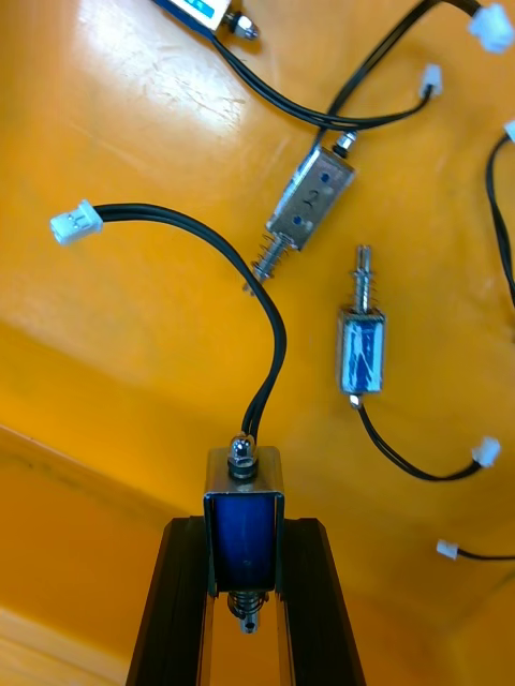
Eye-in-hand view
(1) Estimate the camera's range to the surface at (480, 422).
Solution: 173 mm
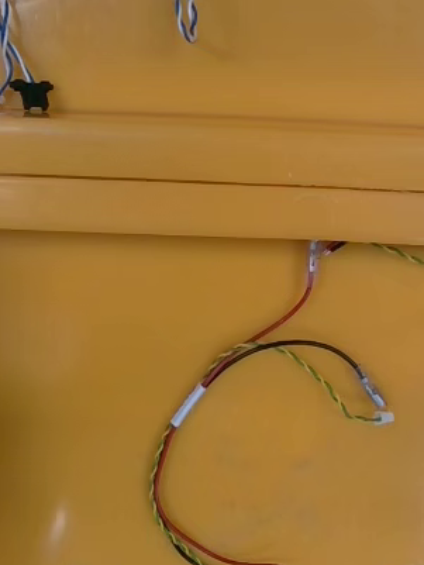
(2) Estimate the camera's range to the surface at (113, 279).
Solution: 235 mm
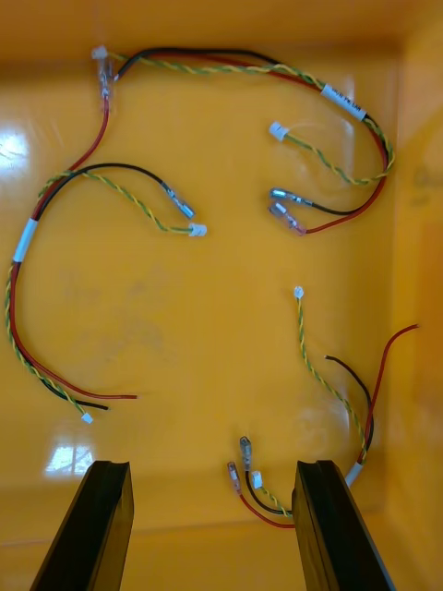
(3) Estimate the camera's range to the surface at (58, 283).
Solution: 189 mm
